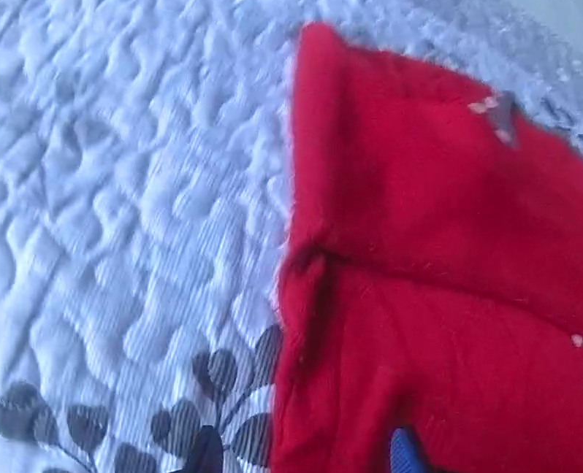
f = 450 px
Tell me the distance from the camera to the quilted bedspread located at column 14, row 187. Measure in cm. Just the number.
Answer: 17.2
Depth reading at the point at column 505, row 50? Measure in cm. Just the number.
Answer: 39.1
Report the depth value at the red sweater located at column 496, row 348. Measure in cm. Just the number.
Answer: 20.7
